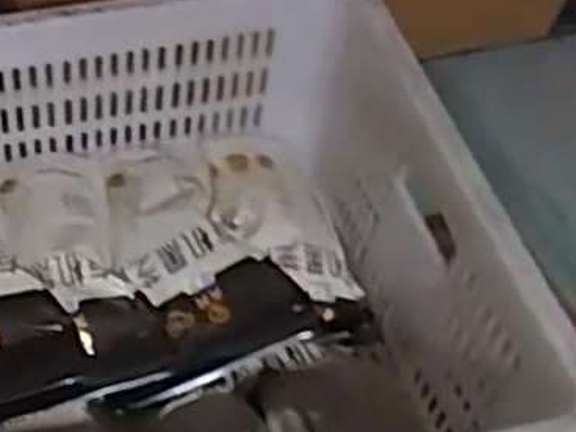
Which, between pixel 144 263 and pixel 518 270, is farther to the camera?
pixel 144 263

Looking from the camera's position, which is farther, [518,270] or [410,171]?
[410,171]

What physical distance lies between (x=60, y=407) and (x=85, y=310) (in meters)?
0.080

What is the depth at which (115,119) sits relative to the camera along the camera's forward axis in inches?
34.23

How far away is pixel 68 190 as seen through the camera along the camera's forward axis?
0.855 meters

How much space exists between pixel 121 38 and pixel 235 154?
0.176m

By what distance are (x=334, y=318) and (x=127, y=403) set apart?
19.8 centimetres

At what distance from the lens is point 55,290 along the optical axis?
76.7 centimetres

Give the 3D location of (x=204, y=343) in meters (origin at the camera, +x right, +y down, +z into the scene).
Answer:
(-0.066, 0.099, 0.780)

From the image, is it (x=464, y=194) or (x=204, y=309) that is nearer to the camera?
(x=464, y=194)

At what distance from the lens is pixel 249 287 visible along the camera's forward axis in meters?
0.806

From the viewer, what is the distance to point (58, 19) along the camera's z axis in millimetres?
757

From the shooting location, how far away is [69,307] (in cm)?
76.2

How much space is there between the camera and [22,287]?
2.468 ft

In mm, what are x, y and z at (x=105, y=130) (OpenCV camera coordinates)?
(-162, -76, 880)

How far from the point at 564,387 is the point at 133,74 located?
1.345ft

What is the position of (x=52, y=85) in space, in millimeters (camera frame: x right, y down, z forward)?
(-193, -107, 805)

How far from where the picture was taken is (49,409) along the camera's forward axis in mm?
725

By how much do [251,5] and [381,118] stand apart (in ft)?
0.451

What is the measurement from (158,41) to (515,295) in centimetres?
33.7

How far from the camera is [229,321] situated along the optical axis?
31.13 inches
